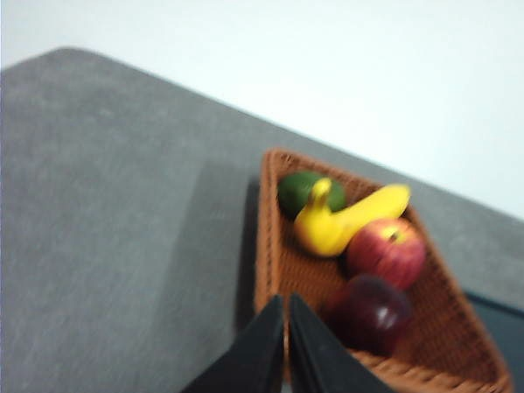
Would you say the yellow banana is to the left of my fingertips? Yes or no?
No
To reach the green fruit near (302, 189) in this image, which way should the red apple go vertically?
Up
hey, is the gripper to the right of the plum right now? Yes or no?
No
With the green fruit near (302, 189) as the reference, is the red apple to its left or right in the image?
Right
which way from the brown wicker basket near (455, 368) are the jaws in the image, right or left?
Left
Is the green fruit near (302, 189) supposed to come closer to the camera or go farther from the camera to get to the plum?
Closer
